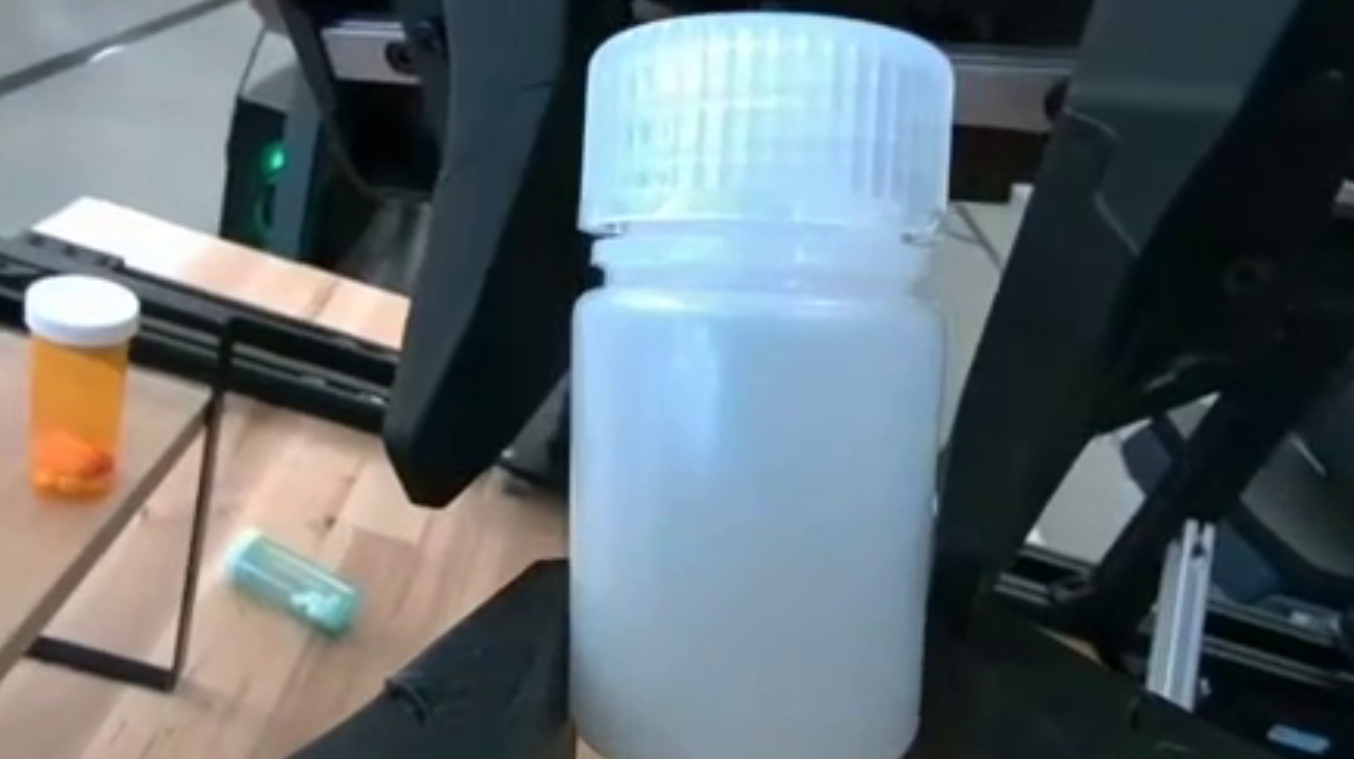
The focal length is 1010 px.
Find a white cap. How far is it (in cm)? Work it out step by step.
Location: (770, 116)
Edge pixels: (587, 121), (951, 125)
Apparent span = sqrt((951 - 587)^2 + (125 - 121)^2) = 364 px
Actual span: about 3.2 cm
Depth = focal length * actual span / apparent span = 1010 * 3.2 / 364 = 8.9 cm
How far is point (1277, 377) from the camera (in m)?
0.563
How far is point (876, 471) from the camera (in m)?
0.084
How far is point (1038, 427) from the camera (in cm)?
9.7
